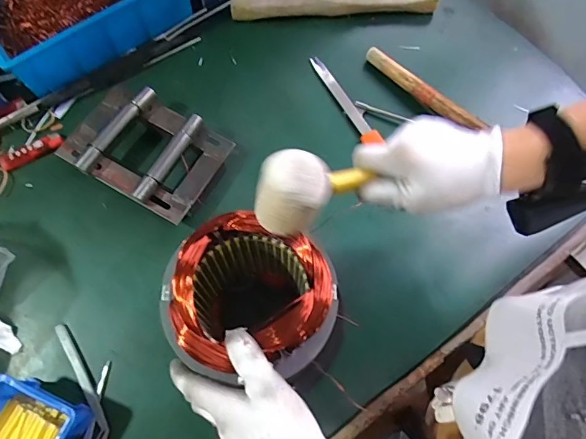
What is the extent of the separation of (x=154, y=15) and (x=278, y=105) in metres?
0.230

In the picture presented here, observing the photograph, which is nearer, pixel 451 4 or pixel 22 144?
pixel 22 144

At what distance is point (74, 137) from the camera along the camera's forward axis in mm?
575

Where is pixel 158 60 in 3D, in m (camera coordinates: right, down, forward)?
(-0.210, -0.250, 0.665)

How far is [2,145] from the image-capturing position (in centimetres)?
59.5

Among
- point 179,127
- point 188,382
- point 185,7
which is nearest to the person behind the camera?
point 188,382

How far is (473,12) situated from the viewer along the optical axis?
2.387 feet

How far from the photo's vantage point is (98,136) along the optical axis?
574mm

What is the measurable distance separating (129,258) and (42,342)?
138 millimetres

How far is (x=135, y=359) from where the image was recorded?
0.509 m

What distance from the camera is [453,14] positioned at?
723 mm

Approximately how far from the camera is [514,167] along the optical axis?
33.8cm

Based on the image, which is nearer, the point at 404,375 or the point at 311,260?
the point at 311,260

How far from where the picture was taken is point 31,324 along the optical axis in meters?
0.515

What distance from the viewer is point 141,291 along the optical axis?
0.536m

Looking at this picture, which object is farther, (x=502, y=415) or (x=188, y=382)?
(x=188, y=382)

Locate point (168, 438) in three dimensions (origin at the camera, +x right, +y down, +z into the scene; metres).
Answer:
(-0.140, 0.247, 0.479)

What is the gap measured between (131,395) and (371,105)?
501mm

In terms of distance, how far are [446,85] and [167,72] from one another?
0.450m

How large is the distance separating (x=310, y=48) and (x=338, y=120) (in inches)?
5.47

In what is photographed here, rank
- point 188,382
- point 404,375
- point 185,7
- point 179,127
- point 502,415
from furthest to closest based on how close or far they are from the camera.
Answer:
point 185,7, point 179,127, point 404,375, point 188,382, point 502,415

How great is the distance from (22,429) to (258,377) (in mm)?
324

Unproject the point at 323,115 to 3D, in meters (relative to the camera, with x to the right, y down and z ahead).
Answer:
(0.045, -0.153, 0.627)
